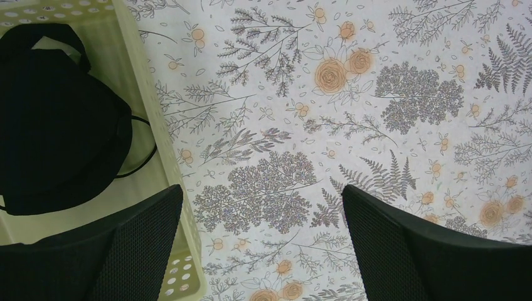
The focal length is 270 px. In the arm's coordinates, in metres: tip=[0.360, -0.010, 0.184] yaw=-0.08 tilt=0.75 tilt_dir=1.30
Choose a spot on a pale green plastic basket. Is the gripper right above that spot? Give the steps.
Pale green plastic basket: at (164, 157)
Going straight down, the gripper lands at: (239, 148)
Offset right in the picture ≈ -0.069 m
Offset up in the picture ≈ 0.004 m
Picture right, in the arm's axes = (cos(yaw), sin(yaw)) = (cos(-0.08), sin(-0.08)) = (0.997, -0.080)
Picture up, in the arm's axes = (-sin(yaw), cos(yaw)) = (0.080, 0.997)
Move = offset right × picture right + offset up × picture up = -0.069 × (0.997, -0.080) + 0.004 × (0.080, 0.997) = (-0.068, 0.010) m
Goal = tip + move = (0.360, -0.010) + (-0.068, 0.010) = (0.292, 0.000) m
Distance to move = √((-0.068)² + 0.010²) = 0.069 m
Lined up (within 0.02 m)? 0.069 ≥ 0.02, so no
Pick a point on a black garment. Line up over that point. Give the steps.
Black garment: at (57, 120)
Going straight down, the gripper lands at: (239, 148)
Offset right in the picture ≈ -0.162 m
Offset up in the picture ≈ 0.034 m
Picture right, in the arm's axes = (cos(yaw), sin(yaw)) = (cos(-0.08), sin(-0.08)) = (0.997, -0.080)
Picture up, in the arm's axes = (-sin(yaw), cos(yaw)) = (0.080, 0.997)
Move = offset right × picture right + offset up × picture up = -0.162 × (0.997, -0.080) + 0.034 × (0.080, 0.997) = (-0.159, 0.047) m
Goal = tip + move = (0.360, -0.010) + (-0.159, 0.047) = (0.201, 0.037) m
Distance to move = √((-0.159)² + 0.047²) = 0.166 m
Lined up before the move (within 0.02 m)? 0.166 ≥ 0.02, so no
